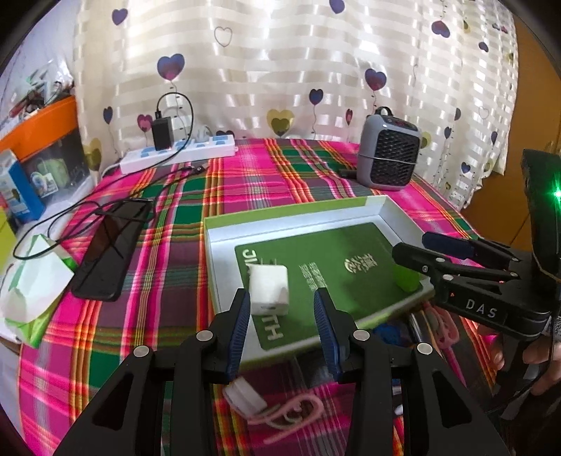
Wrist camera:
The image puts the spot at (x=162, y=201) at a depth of 28.5 cm.
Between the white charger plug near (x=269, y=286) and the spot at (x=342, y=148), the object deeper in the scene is the spot at (x=342, y=148).
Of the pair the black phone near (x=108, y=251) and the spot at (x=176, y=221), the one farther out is the spot at (x=176, y=221).
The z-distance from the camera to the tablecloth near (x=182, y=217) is 25.7 cm.
